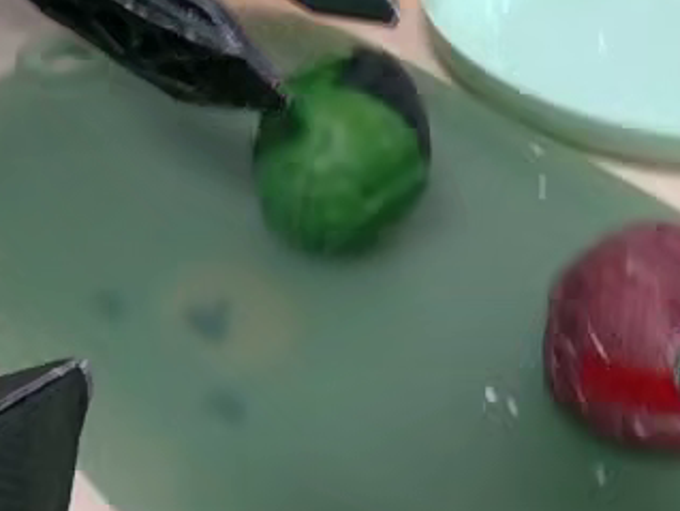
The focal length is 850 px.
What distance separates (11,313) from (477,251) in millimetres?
147

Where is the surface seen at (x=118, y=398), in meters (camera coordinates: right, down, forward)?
(-0.061, 0.039, 0.227)

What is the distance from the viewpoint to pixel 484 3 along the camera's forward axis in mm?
405

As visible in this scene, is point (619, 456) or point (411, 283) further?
point (411, 283)

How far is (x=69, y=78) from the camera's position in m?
0.340

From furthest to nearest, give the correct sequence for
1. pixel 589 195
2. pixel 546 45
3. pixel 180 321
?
pixel 546 45, pixel 589 195, pixel 180 321

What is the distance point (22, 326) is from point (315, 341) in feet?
0.284

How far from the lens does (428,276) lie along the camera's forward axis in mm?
268

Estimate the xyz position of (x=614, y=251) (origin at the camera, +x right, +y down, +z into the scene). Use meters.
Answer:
(0.067, -0.001, 0.211)

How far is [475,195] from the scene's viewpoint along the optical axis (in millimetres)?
299

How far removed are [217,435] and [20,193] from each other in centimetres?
12.4

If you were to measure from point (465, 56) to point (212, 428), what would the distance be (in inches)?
7.52

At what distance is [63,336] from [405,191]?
0.109 m

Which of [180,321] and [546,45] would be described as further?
[546,45]

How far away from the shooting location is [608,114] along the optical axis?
1.111 ft

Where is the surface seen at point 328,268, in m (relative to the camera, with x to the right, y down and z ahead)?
(-0.004, 0.004, 0.269)

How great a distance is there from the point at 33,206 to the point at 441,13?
0.207m

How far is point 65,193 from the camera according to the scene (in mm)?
288

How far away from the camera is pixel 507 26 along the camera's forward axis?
1.284 ft

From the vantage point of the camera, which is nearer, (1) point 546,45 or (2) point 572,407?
(2) point 572,407

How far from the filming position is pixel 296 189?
24.0cm

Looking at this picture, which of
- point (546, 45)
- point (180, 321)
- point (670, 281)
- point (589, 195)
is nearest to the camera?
point (670, 281)

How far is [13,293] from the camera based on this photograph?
0.833ft
